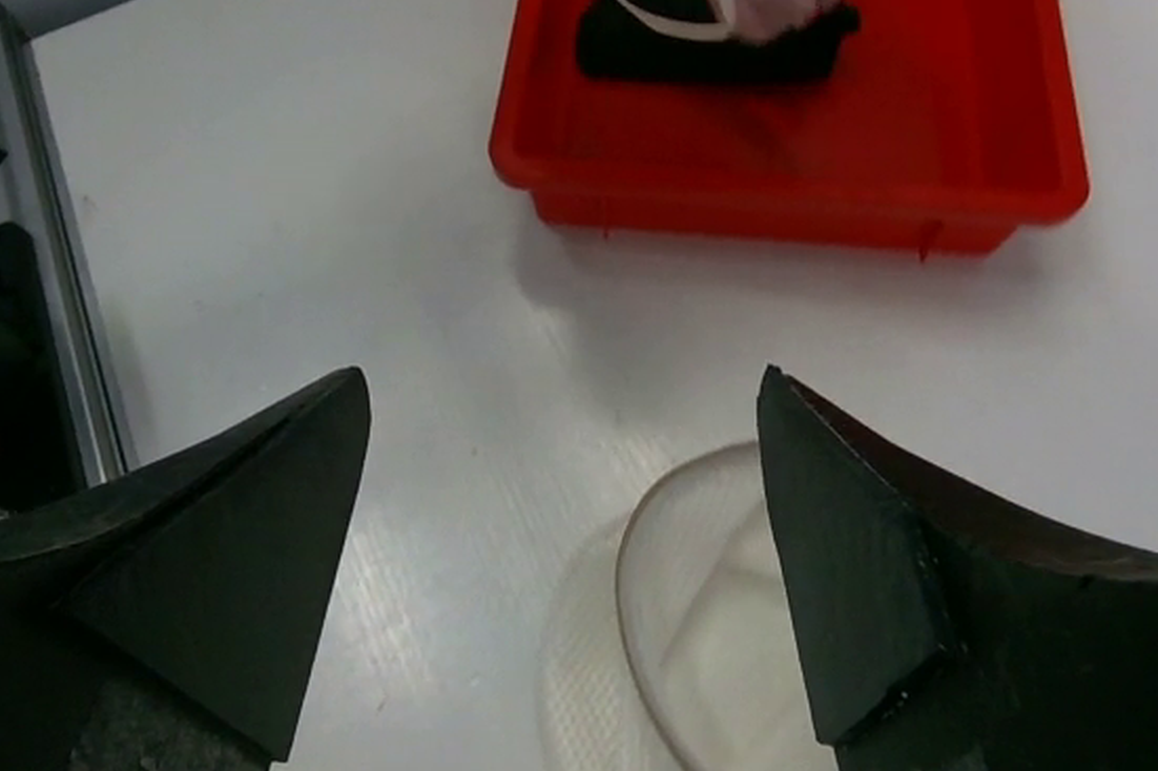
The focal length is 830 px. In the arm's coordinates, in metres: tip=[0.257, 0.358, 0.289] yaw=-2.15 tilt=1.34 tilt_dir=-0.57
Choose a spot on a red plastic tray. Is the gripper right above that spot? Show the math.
Red plastic tray: at (938, 143)
Where the gripper would land: (617, 571)
Gap right in the picture ≈ 0.193 m
Gap up in the picture ≈ 0.246 m
Picture right, in the arm's axes = (cos(yaw), sin(yaw)) = (cos(-2.15), sin(-2.15)) = (-0.547, -0.837)
Picture up, in the arm's axes = (-sin(yaw), cos(yaw)) = (0.837, -0.547)
Move = gap right × picture right + gap up × picture up = 0.193 × (-0.547, -0.837) + 0.246 × (0.837, -0.547) = (0.100, -0.296) m
Goal = tip + move = (0.257, 0.358) + (0.100, -0.296) = (0.357, 0.062) m
Length of the move = √(0.100² + (-0.296)²) = 0.312 m
Lined up (within 0.02 m)? 0.312 ≥ 0.02, so no
